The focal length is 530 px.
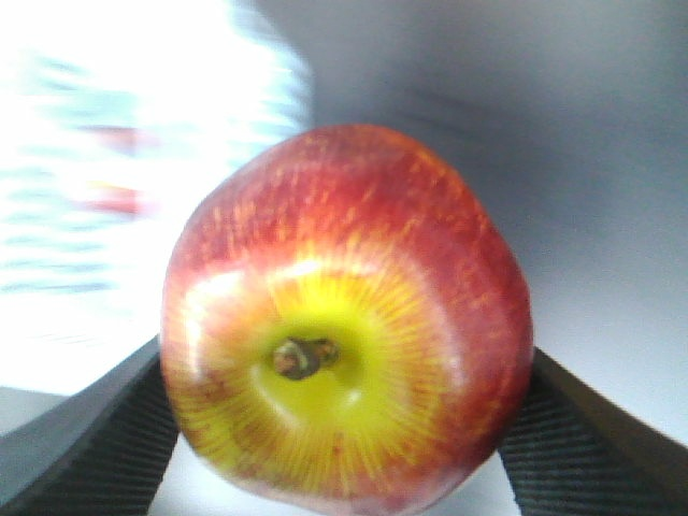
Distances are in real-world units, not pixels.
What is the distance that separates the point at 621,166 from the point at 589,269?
2.46 inches

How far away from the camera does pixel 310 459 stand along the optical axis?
0.232ft

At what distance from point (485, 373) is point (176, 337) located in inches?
2.28

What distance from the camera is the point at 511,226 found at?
318 millimetres

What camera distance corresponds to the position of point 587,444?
0.086 meters

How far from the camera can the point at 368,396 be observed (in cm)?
9.1

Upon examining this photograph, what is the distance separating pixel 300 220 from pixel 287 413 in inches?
1.31

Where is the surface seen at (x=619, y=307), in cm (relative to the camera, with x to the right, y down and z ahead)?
(15.8, 3.3, 31.6)

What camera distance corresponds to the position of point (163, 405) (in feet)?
0.358

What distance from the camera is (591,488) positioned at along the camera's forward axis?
84 millimetres

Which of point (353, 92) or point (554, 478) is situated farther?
point (353, 92)

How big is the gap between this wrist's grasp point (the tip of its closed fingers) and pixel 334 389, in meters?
0.027

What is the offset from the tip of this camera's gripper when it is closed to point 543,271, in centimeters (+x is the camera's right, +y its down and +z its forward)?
(11.4, -1.9, 19.7)

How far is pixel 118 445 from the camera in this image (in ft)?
0.293

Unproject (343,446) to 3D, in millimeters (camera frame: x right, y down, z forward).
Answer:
(-1, 32, 89)

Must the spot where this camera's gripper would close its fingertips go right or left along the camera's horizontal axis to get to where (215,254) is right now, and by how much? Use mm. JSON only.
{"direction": "left", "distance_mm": 25}

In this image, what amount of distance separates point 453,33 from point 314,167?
0.256 m

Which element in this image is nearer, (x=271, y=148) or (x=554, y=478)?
(x=554, y=478)

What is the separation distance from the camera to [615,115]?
0.310 m

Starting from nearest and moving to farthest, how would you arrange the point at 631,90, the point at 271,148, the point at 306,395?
1. the point at 306,395
2. the point at 271,148
3. the point at 631,90

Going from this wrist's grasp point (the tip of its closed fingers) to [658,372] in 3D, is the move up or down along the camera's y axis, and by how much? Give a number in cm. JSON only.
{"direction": "down", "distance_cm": 4.0}

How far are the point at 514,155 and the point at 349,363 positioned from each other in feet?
0.841

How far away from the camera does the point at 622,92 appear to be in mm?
309

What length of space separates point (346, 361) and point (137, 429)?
0.040m

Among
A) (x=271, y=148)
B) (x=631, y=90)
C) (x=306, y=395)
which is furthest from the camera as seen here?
(x=631, y=90)

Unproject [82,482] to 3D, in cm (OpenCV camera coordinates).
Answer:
(-3.8, 3.3, 7.7)

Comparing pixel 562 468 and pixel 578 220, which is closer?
pixel 562 468
